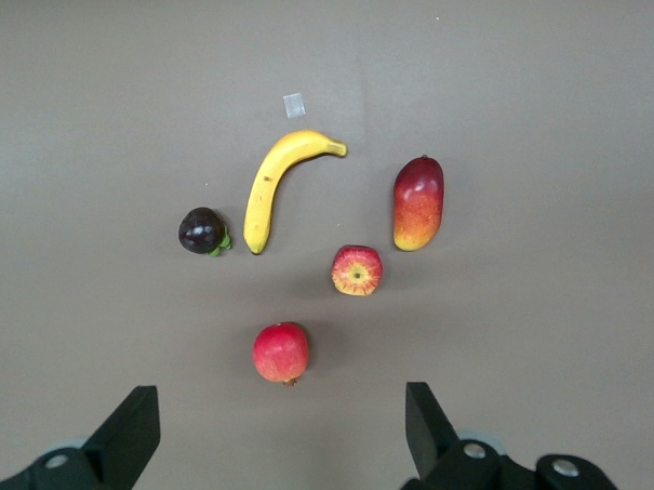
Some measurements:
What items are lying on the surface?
Banana, mango, apple, pomegranate, a dark purple fruit with a green cap, and a small pale square
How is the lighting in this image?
Soft and even, with faint shadows
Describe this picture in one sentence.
Several pieces of fruit or fruit models are spread out on a plain grey surface, with two black gripper fingers reaching in from the bottom edge.
In image terms, is the pomegranate at pixel <282, 353> left of the end effector? Return JSON.
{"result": true}
50 cm forward along the gripper axis — would that still leave it short of the pomegranate at pixel <282, 353>? Return JSON.
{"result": false}
